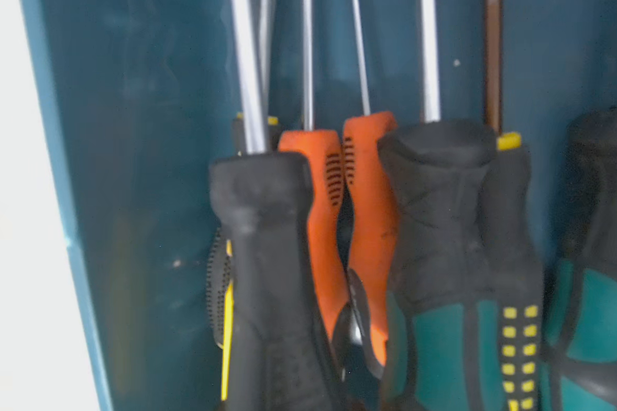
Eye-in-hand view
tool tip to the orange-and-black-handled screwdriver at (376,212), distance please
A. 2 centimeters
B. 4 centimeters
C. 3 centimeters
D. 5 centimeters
D

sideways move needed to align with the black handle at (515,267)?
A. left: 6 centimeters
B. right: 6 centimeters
B

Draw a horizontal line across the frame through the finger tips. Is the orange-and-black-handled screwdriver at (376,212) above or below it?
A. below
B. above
B

